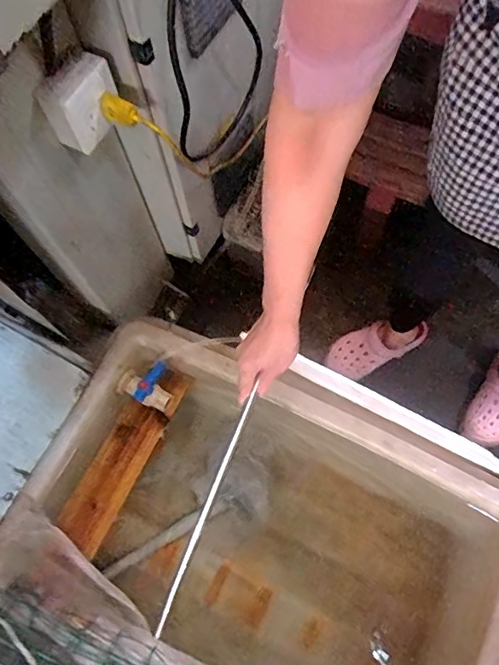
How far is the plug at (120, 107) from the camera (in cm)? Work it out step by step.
Edges: (99, 99), (140, 122)
Actual size ≈ 5.8 cm
Size in the image = √((140 − 99)² + (122 − 99)²) = 47 px
Focal length ≈ 510 px
Depth = focal length × actual size ÷ size in the image = 510 × 5.8 ÷ 47 = 62.9 cm
